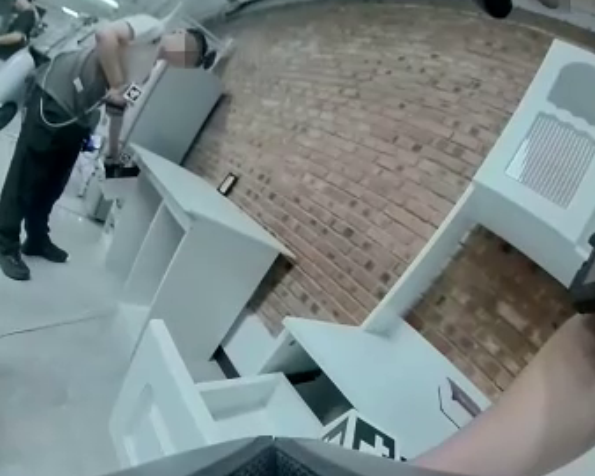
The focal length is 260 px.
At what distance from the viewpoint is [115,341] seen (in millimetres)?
977

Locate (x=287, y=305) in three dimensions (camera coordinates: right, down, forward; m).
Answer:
(-0.044, 0.317, 1.221)

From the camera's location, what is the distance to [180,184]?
1151 millimetres

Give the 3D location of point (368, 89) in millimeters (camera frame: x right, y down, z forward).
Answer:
(372, -783, 1359)

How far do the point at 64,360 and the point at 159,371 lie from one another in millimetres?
962

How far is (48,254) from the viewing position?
1.148 metres

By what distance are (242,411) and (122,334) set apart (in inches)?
38.28

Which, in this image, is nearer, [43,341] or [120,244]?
[43,341]

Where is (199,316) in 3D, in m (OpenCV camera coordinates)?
(-0.427, 0.332, 1.071)

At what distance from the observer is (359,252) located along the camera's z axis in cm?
111.8

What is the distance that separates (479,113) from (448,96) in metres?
0.171

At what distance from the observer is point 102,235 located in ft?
5.354

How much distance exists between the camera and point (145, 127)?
1819mm

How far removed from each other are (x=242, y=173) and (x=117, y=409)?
1.579 metres

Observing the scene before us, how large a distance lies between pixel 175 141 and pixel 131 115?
1.302 ft

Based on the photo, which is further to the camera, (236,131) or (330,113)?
(236,131)

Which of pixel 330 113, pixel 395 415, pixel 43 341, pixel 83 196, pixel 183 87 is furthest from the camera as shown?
pixel 83 196

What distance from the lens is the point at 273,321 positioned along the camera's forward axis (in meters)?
1.235

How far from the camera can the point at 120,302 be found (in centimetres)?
111.8

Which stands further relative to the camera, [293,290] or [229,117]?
[229,117]

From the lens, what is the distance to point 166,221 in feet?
3.617

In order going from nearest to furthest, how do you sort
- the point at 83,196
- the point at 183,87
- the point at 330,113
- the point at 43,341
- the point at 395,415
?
the point at 395,415, the point at 43,341, the point at 330,113, the point at 183,87, the point at 83,196

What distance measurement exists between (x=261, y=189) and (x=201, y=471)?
60.98 inches
